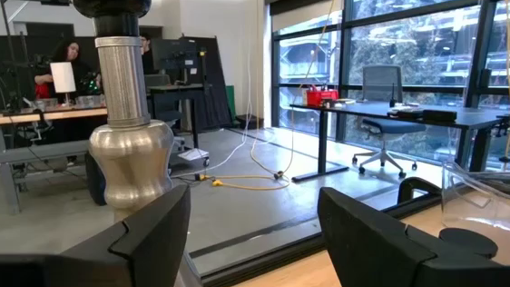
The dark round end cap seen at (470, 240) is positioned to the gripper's right.
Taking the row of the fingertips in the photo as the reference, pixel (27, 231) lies below it.
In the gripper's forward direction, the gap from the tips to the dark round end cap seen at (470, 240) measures 15.1 cm.
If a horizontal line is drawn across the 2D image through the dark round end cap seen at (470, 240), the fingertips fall above it.
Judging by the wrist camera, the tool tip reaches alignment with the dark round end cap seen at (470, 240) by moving down.
